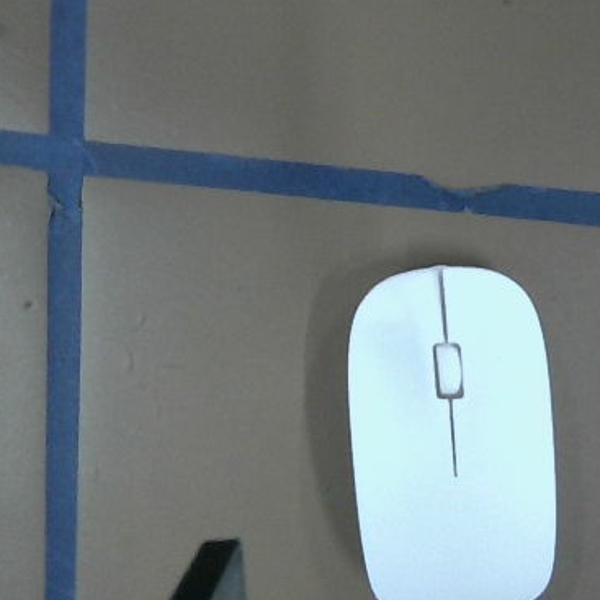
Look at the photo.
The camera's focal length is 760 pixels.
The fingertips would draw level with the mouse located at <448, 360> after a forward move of 5 cm.
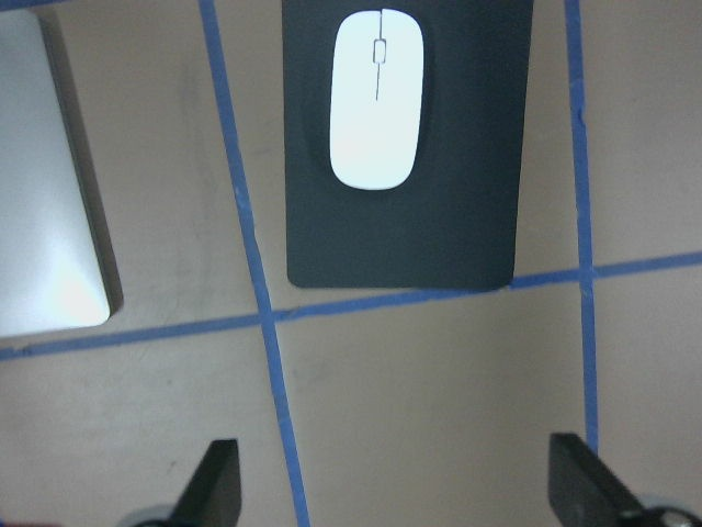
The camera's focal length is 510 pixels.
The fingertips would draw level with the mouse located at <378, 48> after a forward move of 19 cm.
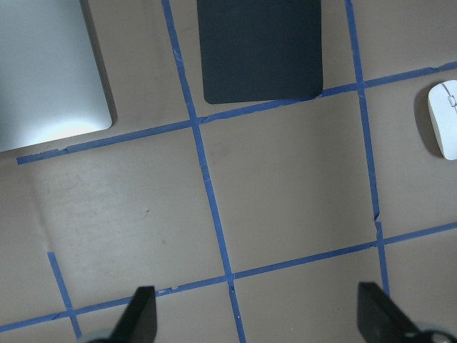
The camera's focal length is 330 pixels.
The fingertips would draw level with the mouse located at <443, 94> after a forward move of 31 cm.
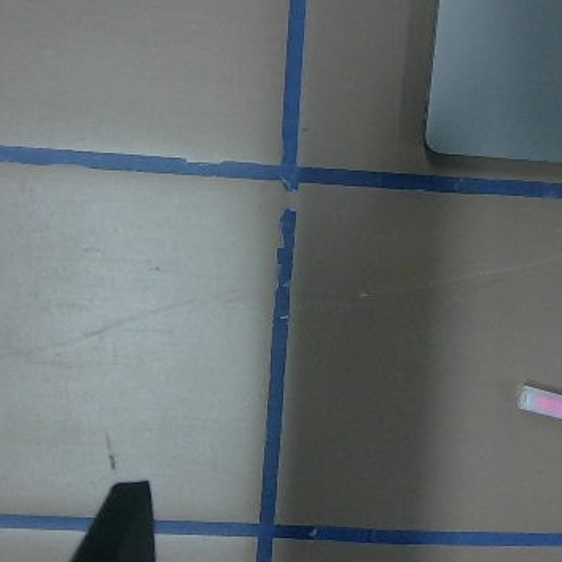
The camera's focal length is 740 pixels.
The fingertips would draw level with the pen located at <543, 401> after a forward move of 31 cm.
